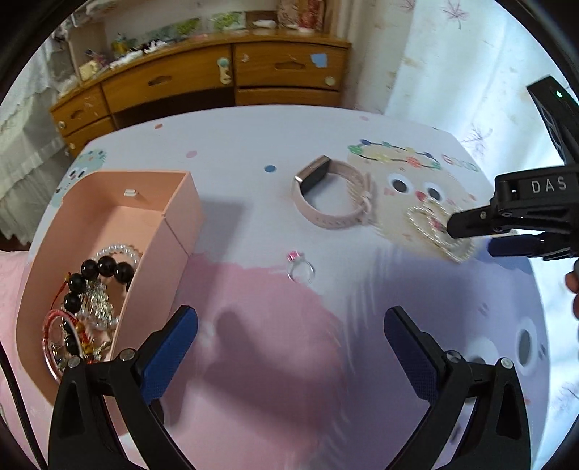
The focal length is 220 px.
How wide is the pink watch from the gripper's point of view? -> Approximately 6.1 centimetres.
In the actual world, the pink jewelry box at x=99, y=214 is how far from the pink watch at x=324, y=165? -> Approximately 21.4 centimetres.
